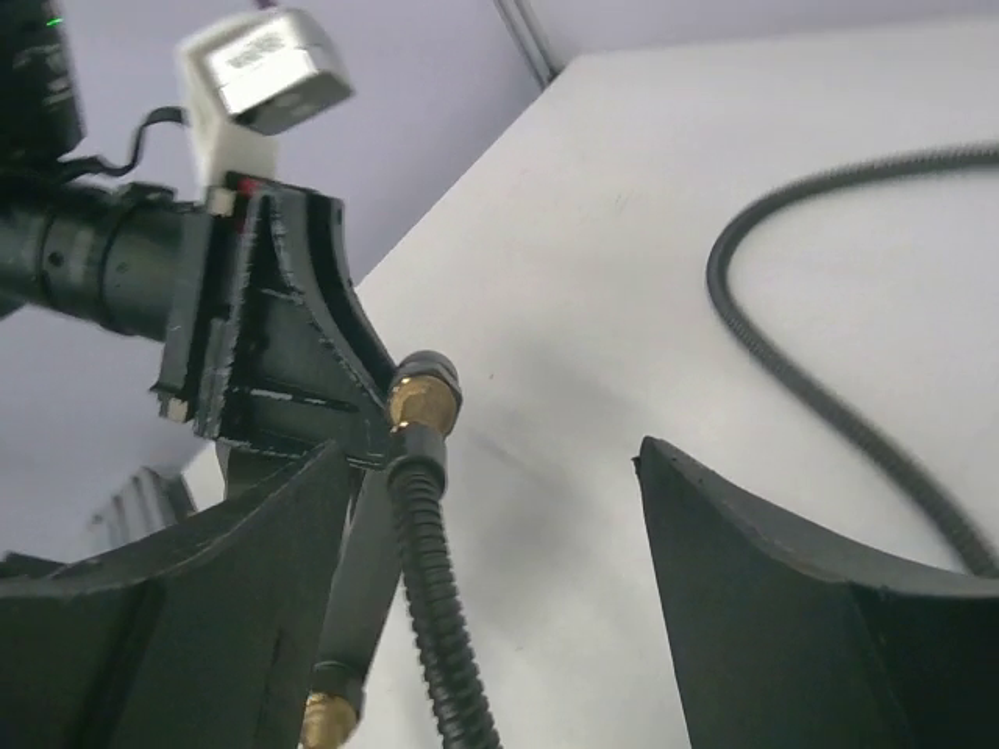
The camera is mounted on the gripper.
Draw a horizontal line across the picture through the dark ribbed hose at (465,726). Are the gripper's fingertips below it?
No
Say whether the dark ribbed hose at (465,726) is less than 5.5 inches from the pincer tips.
Yes
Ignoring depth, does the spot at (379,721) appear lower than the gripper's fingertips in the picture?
Yes
